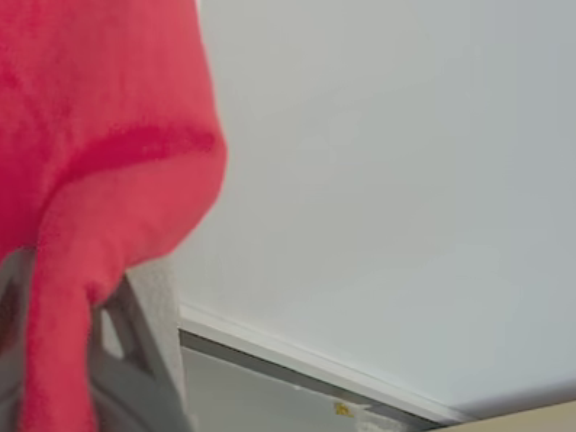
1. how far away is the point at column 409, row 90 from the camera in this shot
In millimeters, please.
Roughly 441 millimeters from the viewpoint.
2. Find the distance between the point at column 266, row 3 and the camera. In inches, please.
Estimated at 14.5 inches.
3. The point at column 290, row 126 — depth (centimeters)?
About 44.5 centimeters.
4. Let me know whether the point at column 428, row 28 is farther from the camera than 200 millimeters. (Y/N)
Y
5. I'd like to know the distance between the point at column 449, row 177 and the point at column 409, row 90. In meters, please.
Estimated: 0.094 meters.
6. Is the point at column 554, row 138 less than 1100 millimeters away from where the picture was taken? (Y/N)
Y
